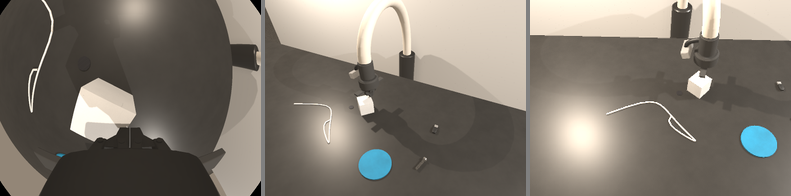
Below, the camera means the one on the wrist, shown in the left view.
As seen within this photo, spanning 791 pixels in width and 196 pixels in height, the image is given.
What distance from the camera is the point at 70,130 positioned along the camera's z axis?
151 mm

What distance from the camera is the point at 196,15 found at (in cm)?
8.8

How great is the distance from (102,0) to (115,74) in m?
0.12

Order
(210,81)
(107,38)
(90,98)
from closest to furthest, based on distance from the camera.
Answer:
1. (90,98)
2. (107,38)
3. (210,81)

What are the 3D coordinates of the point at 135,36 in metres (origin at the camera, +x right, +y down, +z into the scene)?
(0.007, -0.077, 0.105)

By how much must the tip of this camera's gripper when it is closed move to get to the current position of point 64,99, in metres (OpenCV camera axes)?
(-0.106, -0.028, 0.047)

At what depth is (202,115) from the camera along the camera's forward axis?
0.496 feet

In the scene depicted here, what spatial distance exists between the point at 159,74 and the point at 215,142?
0.29m

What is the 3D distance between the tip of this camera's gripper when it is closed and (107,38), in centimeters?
11.3

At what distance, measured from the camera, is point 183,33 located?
102 millimetres

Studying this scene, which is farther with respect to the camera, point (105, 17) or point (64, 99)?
point (64, 99)

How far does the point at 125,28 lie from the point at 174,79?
98 millimetres

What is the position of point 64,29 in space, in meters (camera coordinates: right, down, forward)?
(-0.098, -0.102, 0.092)

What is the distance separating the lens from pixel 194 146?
7.19 inches

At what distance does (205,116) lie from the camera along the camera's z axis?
0.15m

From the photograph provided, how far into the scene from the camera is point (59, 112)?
13.7 cm

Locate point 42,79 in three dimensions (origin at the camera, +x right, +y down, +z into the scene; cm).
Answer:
(-15.4, -3.2, 11.5)

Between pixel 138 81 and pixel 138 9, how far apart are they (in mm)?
103

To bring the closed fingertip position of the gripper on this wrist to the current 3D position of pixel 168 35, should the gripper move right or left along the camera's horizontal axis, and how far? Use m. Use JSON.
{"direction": "right", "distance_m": 0.053}

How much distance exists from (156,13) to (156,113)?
0.15 m

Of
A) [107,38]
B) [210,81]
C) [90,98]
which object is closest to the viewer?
[90,98]

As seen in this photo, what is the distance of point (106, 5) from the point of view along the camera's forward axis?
86 millimetres

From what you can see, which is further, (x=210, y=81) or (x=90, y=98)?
(x=210, y=81)

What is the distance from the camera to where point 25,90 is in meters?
0.12

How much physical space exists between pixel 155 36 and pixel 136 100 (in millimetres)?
92
